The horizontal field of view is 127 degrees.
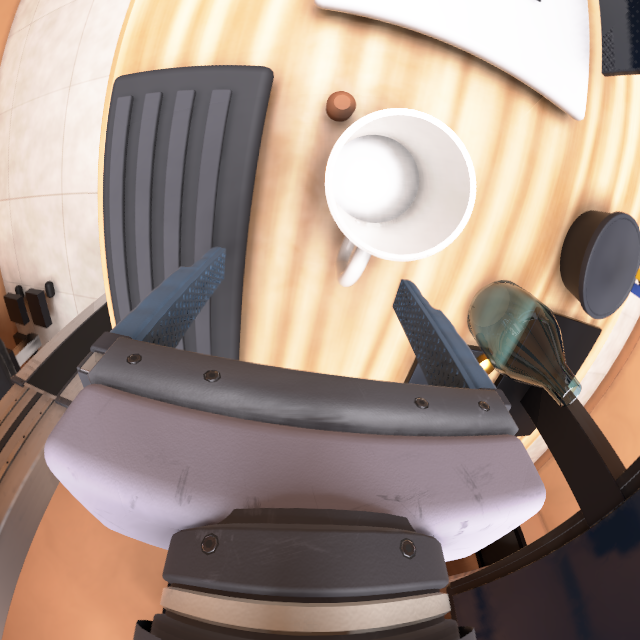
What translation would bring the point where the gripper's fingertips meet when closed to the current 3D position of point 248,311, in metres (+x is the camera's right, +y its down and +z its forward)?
(-0.068, 0.022, 0.083)

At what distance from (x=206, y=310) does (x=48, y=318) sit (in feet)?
4.891

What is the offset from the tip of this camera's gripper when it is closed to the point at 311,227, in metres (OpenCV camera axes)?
(-0.002, -0.051, 0.041)

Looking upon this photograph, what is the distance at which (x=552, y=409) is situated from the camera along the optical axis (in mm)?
287

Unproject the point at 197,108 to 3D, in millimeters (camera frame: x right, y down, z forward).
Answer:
(-94, -162, 165)

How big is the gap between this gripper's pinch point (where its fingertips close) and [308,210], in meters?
0.073

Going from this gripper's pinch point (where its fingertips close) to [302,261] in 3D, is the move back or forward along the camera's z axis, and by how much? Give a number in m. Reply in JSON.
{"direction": "forward", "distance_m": 0.057}

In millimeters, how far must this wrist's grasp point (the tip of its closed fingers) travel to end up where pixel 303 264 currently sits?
63

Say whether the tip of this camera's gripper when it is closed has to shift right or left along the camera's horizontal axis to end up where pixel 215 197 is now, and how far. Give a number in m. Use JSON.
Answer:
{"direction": "left", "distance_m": 0.075}

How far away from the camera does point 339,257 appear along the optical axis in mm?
225

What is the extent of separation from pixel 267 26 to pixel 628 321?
8.059 feet

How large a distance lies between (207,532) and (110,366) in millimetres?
52

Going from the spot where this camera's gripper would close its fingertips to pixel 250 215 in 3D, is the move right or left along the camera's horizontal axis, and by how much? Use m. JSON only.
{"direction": "left", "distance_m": 0.056}

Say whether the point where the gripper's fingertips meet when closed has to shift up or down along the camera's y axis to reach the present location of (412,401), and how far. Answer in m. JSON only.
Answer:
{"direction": "down", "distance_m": 0.054}

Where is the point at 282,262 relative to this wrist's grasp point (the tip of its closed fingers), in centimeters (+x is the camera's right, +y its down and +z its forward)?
(-2.9, -2.3, 5.7)

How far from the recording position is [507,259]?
0.259 meters

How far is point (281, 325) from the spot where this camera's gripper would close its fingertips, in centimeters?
10.5

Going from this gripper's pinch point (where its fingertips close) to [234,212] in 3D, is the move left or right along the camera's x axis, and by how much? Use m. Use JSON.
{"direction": "left", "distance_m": 0.062}

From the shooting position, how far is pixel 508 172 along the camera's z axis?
0.699ft

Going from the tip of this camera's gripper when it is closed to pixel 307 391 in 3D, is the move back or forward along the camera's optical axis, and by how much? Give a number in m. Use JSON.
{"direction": "back", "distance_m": 0.132}
